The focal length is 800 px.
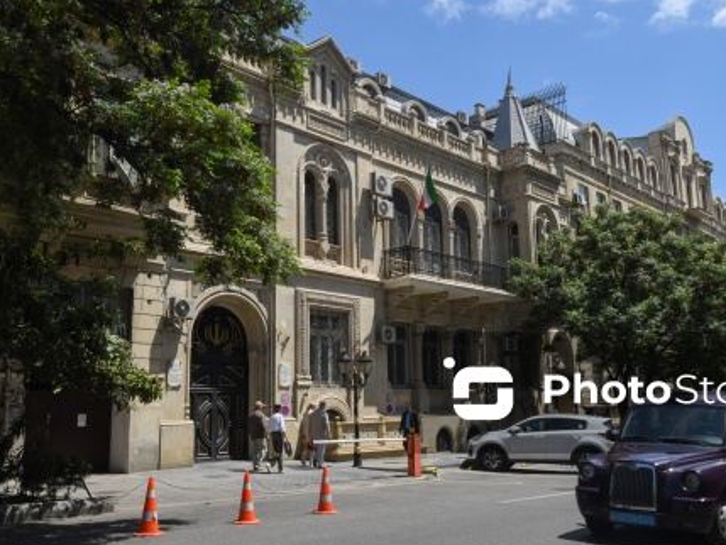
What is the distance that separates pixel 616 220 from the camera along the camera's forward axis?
2811cm

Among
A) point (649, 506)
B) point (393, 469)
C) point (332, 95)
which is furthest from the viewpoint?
point (332, 95)

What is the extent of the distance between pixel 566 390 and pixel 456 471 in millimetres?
11634

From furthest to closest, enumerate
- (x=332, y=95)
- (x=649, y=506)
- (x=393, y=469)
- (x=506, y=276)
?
(x=506, y=276) > (x=332, y=95) > (x=393, y=469) > (x=649, y=506)

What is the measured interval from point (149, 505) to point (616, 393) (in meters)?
24.2

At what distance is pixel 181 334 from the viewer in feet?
64.2

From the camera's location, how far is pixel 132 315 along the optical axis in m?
18.5

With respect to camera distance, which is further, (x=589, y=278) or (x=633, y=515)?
(x=589, y=278)

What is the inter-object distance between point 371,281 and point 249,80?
277 inches

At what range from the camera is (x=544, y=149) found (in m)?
34.3

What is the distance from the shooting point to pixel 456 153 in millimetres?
28873

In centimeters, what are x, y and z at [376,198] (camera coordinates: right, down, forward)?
(43, -232, 2508)

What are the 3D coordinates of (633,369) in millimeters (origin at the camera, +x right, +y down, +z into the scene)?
(9816, 3527, 28828)

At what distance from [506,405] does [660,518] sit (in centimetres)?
2037

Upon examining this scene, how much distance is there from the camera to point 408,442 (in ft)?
63.3

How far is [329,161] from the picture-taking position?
2426 centimetres

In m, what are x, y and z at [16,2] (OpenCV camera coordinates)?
(-4.25, -3.31, 9.81)

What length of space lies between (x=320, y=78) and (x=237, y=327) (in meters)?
8.12

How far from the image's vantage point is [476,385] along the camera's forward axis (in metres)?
28.2

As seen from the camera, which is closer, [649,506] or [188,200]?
[649,506]

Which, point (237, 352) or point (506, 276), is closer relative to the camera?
point (237, 352)

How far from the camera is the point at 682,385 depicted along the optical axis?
30168 mm

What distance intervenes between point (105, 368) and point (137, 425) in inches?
293
